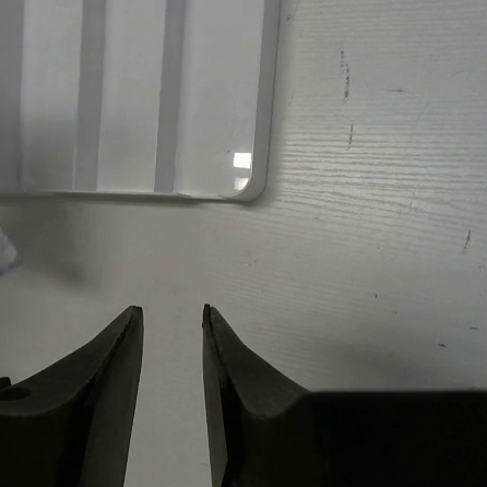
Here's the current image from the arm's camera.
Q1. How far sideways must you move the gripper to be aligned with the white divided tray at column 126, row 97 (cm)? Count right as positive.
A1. -5.2

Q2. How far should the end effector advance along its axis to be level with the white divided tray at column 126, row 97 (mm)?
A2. 272

